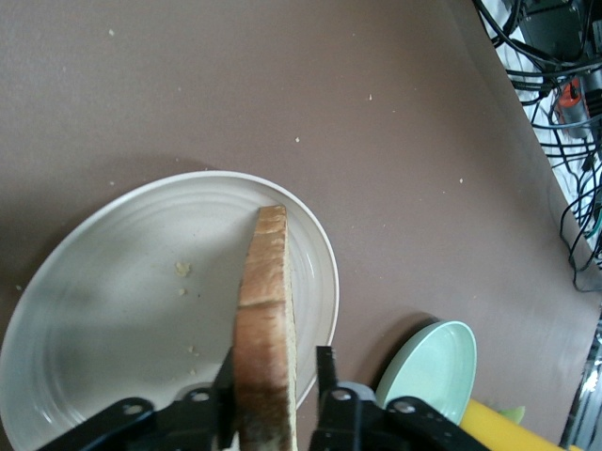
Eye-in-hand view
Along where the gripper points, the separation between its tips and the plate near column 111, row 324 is 3 centimetres.
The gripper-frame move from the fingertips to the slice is 0 centimetres left, 3 centimetres up and 5 centimetres back.
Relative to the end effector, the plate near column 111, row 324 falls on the left.
